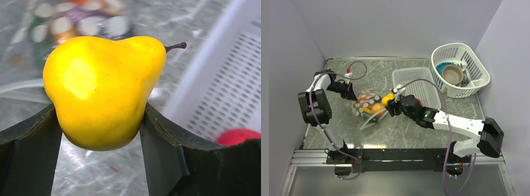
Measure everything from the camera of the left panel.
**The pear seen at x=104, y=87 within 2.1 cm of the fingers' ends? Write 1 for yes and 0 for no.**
0

